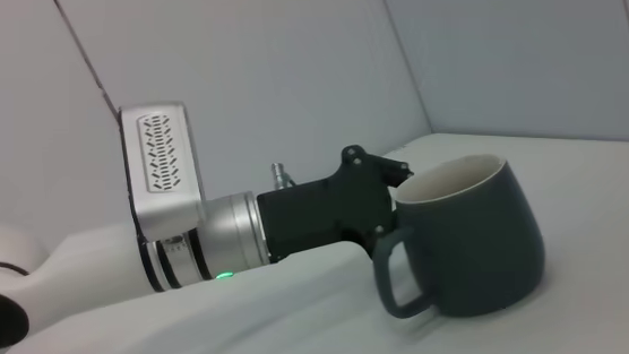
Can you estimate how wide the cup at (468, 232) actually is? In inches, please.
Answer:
Roughly 4.3 inches.
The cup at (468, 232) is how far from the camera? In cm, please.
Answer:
It's roughly 43.3 centimeters from the lens.
